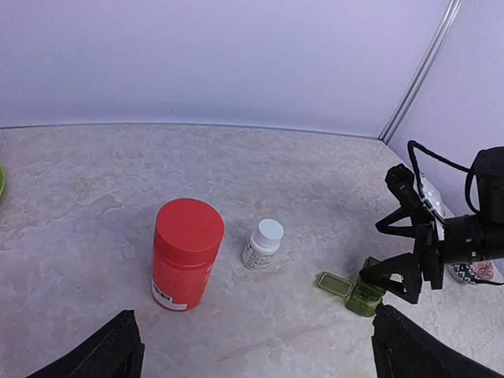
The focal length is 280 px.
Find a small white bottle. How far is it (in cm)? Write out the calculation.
Location: (263, 244)
Opposite edges: (250, 239), (275, 251)
Size in pixels = sqrt((275 - 250)^2 + (251 - 239)^2) = 28 px
Real size: about 3.0 cm
Depth = focal length * real size / size in pixels = 280 * 3.0 / 28 = 30.0 cm
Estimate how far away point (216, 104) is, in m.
0.55
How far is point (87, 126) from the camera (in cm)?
41.4
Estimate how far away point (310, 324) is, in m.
0.28
